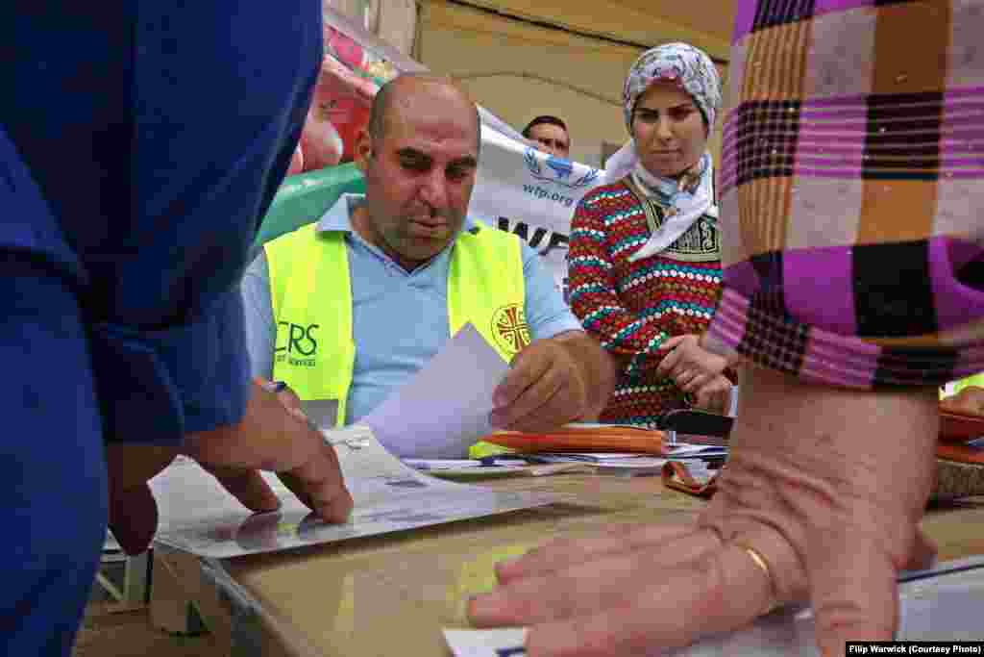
Find the depth of the spot at pixel x=23, y=290. Measure in cm.
68.1

Determine whether the spot at pixel x=825, y=299 or the document on table seen at x=295, y=523 is closer to the camera.
spot at pixel x=825, y=299

Depth estimate for the spot at pixel x=813, y=96, please. Measure in cm.
79.0

From where this photo was taken, how far away is the spot at pixel x=846, y=57 in cm?
78.3

Please estimate how far the spot at pixel x=846, y=57 lies from the spot at pixel x=23, y=290. Measure in cm.
49.5

